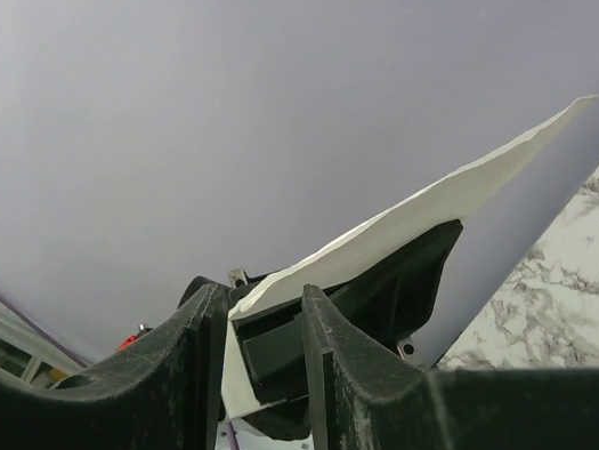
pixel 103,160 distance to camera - 675 mm.
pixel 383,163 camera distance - 697 mm.
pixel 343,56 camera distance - 661 mm.
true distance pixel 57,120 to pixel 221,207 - 279 mm.
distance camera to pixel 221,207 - 699 mm.
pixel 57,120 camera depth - 659 mm.
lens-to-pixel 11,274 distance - 705 mm.
